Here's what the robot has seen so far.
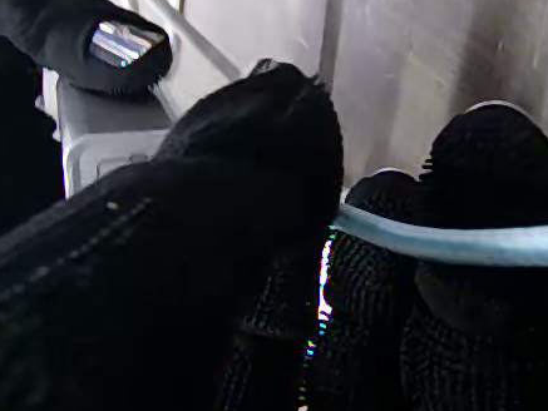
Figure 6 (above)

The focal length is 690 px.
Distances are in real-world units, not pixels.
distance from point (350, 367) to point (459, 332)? 20 mm
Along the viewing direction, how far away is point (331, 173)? 103 mm
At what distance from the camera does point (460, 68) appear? 171 mm
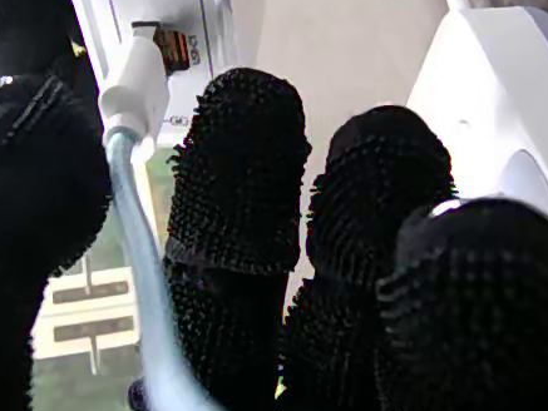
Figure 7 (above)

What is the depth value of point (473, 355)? 63 mm
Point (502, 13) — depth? 155 mm
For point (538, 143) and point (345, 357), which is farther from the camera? Point (538, 143)
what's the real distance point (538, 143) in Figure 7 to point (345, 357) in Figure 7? 65 mm
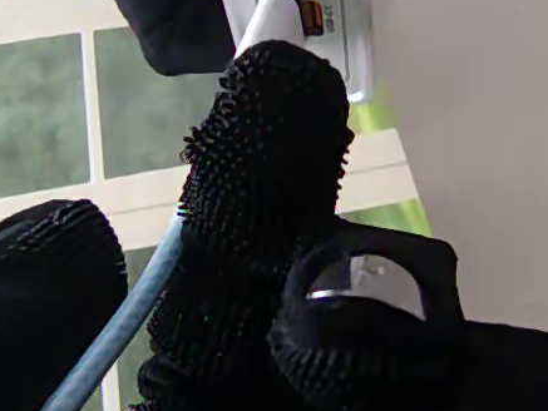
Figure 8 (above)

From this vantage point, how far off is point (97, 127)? 764 mm
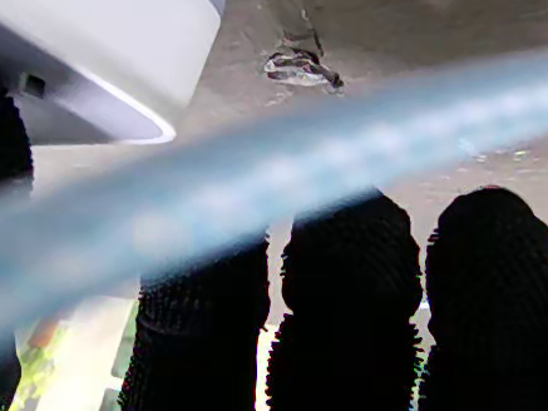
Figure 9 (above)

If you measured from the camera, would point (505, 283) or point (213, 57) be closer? Point (505, 283)
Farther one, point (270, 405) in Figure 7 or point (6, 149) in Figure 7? Point (270, 405) in Figure 7
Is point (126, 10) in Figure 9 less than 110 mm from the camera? Yes
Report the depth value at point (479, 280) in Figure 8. 443 mm
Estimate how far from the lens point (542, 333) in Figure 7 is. 62 mm
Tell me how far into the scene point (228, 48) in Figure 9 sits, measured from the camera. 123 mm
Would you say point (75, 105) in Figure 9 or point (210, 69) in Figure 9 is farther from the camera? Point (210, 69) in Figure 9
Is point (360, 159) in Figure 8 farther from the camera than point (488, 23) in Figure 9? Yes
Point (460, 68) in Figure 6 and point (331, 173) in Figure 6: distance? 84 mm
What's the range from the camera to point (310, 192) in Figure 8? 89 mm
